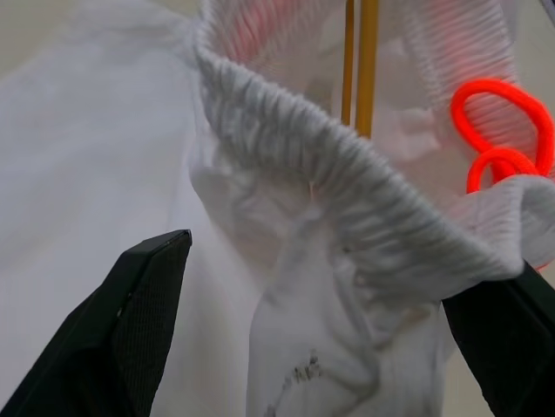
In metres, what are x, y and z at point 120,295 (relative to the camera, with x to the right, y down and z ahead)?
(-0.029, 0.016, 0.063)

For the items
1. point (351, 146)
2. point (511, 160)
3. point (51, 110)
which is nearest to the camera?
point (351, 146)

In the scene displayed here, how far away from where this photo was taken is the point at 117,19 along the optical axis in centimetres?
22.3

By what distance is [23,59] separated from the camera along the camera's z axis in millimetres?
202

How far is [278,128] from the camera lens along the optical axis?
0.064 meters

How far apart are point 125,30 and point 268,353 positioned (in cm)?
22.9

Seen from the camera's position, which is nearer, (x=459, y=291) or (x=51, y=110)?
(x=459, y=291)

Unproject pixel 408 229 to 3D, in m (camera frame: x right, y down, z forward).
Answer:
(0.022, 0.004, 0.059)

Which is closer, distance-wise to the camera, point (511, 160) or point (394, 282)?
point (394, 282)

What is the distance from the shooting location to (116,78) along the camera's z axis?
0.708ft

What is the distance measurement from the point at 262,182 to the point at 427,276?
4.2 centimetres

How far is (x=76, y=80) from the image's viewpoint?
20.7 centimetres

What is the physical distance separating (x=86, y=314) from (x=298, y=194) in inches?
1.94

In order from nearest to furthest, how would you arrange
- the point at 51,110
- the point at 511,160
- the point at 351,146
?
the point at 351,146
the point at 511,160
the point at 51,110

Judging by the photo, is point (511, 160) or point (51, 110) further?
point (51, 110)

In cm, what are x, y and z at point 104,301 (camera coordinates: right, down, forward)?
(-3.2, 1.7, 6.2)

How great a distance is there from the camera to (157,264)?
75mm

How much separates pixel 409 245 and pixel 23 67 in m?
0.241

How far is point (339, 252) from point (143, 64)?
21.2 centimetres

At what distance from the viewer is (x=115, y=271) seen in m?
0.070

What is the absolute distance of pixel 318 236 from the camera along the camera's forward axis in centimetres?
7.2

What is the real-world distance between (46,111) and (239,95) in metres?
0.184

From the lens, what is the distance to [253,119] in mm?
67
